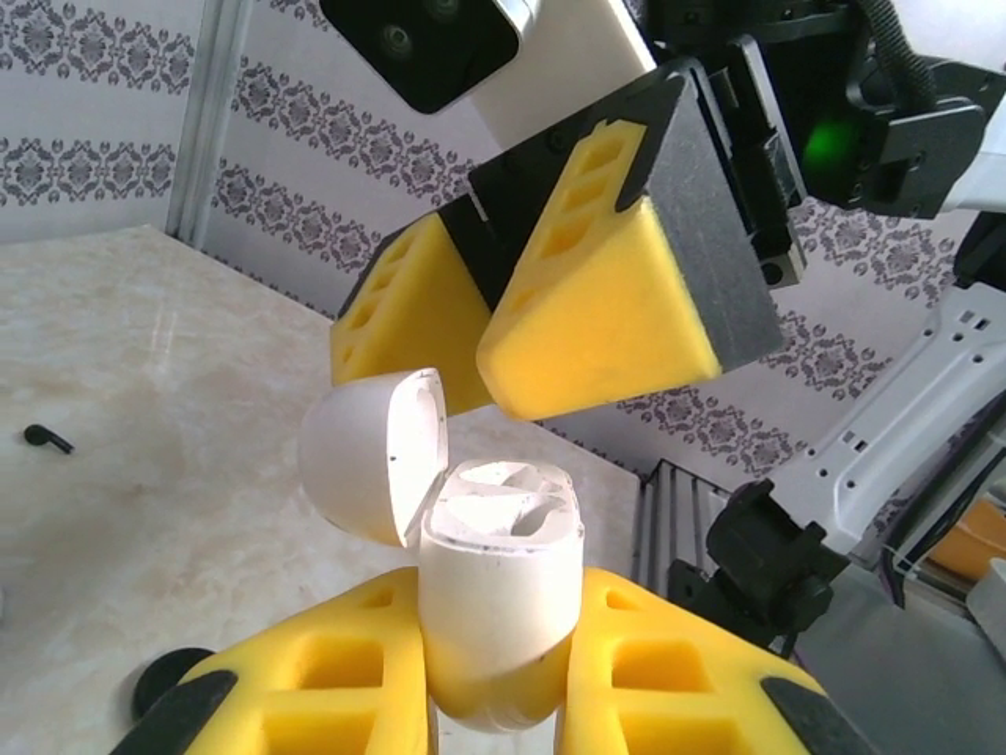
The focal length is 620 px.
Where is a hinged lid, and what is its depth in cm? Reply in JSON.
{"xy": [371, 455], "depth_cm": 7.4}
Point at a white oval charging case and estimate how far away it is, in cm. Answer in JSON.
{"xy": [491, 527], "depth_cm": 7.7}
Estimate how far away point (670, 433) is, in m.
0.787
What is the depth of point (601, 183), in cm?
11.6
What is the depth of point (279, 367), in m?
0.636
